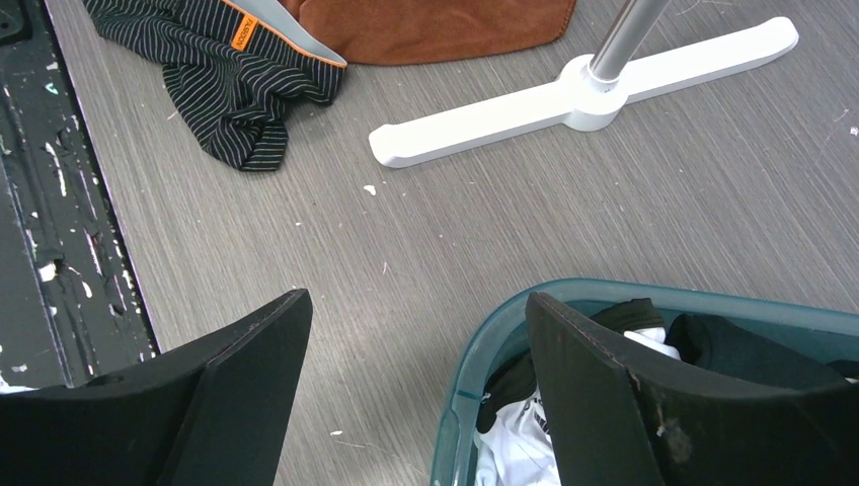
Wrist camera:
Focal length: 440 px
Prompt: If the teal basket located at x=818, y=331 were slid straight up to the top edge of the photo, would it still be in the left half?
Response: No

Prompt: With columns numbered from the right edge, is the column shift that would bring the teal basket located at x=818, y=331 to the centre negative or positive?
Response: Positive

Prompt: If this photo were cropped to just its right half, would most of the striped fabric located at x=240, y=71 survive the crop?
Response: No

